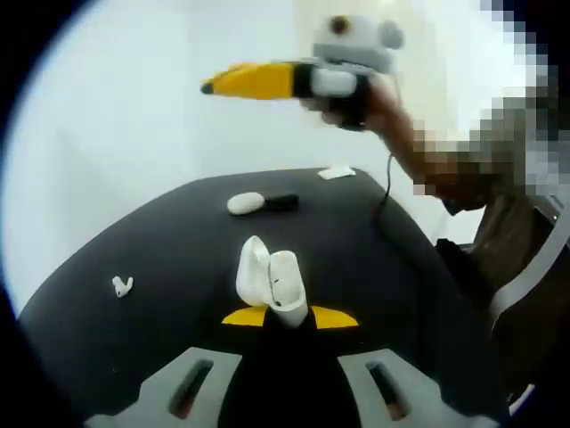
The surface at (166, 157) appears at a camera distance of 55.7cm.
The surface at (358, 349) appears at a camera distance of 6.5cm.
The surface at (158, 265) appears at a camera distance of 18.4cm.
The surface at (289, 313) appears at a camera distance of 9.3cm.
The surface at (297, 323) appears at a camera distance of 9.5cm.
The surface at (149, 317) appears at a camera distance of 11.1cm.
